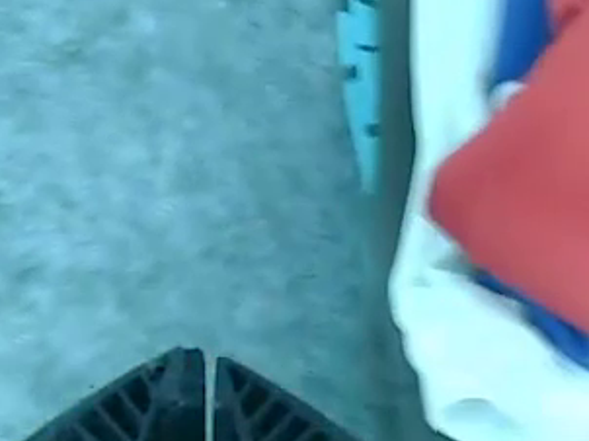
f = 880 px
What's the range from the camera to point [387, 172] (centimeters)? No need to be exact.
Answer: Estimated at 25 centimeters.
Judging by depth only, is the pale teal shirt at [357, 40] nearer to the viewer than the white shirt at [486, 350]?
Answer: nope
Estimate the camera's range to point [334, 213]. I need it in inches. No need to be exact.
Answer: That's 10 inches.
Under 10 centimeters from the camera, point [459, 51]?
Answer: nope
